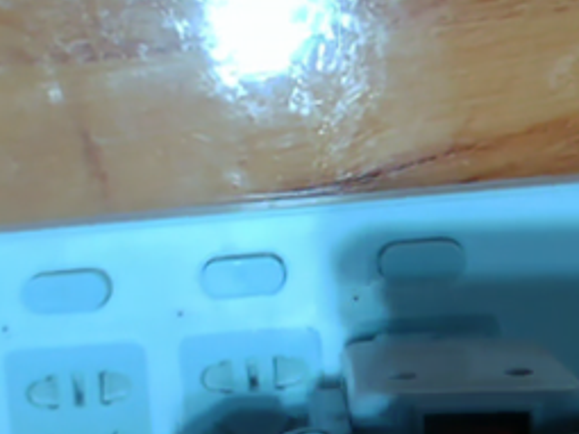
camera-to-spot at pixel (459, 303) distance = 245mm
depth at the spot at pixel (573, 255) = 244mm
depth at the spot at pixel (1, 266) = 245mm
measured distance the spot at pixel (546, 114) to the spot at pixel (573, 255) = 46mm
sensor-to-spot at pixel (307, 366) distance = 247mm
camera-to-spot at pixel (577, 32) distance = 271mm
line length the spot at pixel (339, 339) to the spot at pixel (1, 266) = 83mm
